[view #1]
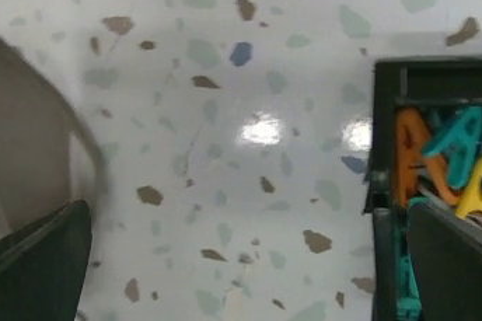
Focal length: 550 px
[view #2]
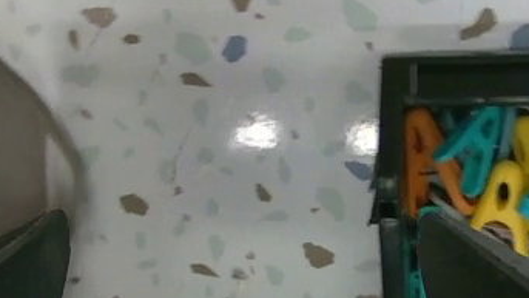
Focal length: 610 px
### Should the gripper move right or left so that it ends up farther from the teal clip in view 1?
Left

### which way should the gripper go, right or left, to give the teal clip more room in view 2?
Left

